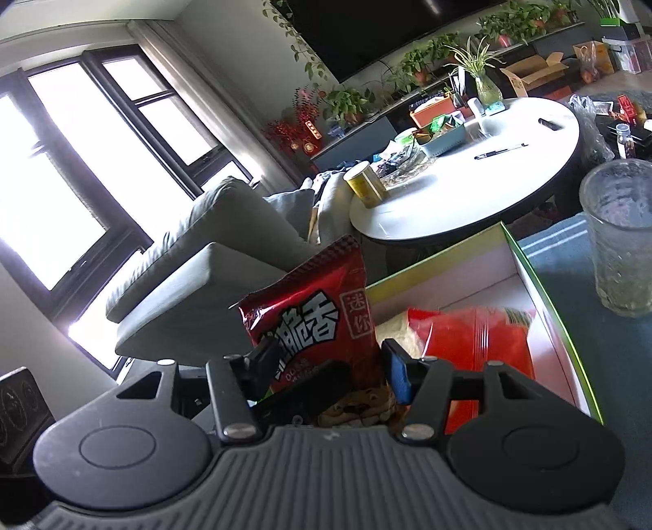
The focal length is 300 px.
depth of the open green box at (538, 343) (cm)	21
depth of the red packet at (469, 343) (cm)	18
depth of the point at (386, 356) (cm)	12
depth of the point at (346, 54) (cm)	187
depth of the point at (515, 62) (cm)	145
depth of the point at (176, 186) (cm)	169
